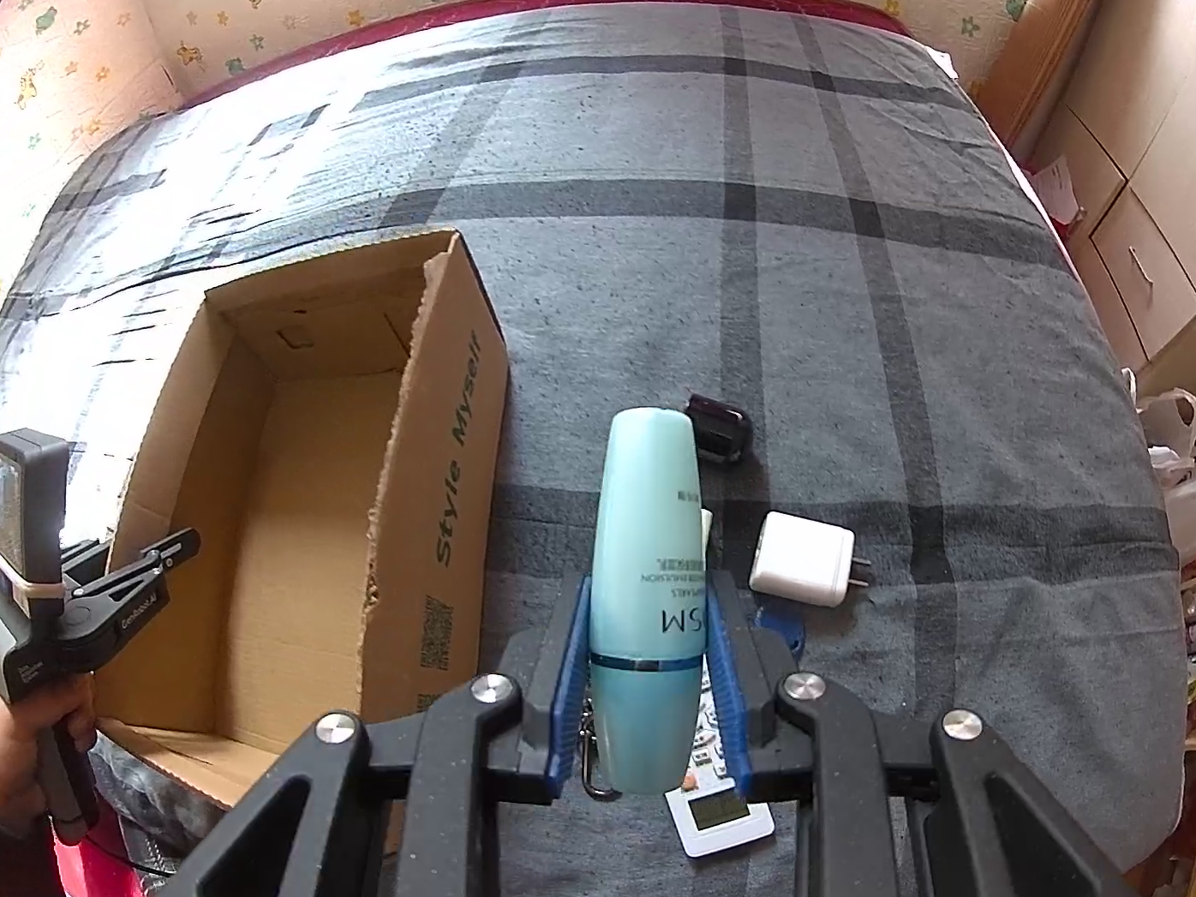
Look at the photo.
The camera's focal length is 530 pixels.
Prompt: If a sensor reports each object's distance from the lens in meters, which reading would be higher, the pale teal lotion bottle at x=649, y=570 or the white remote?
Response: the white remote

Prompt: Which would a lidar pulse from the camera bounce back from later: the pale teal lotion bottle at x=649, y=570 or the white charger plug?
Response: the white charger plug

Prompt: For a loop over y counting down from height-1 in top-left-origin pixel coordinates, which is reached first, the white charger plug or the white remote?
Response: the white remote

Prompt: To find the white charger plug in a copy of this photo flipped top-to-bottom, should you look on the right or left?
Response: right

